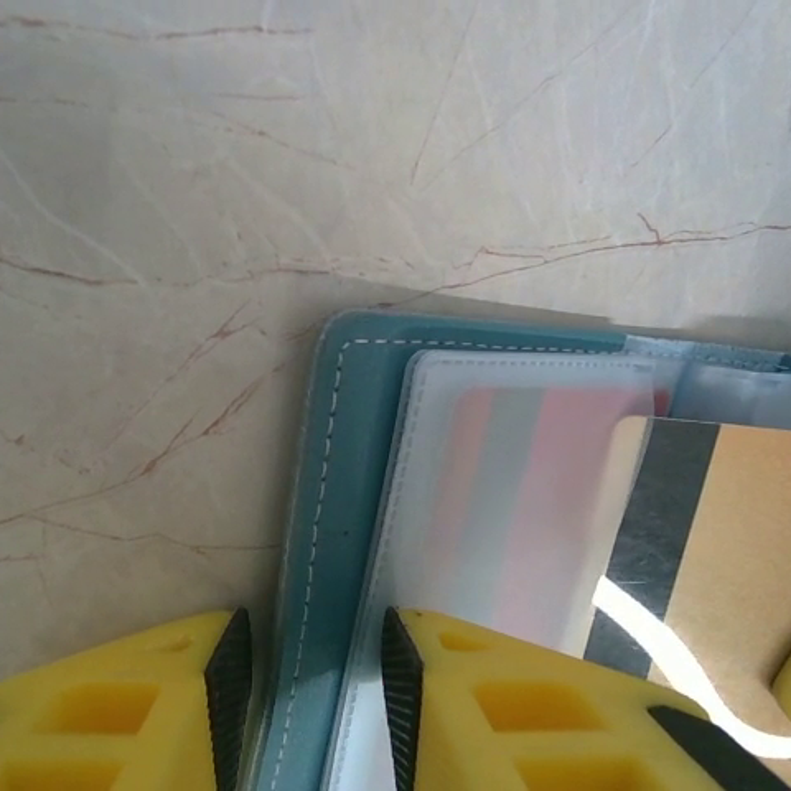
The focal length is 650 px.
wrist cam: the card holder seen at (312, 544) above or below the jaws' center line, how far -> 1.7 centimeters up
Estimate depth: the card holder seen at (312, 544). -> 8.6 centimeters
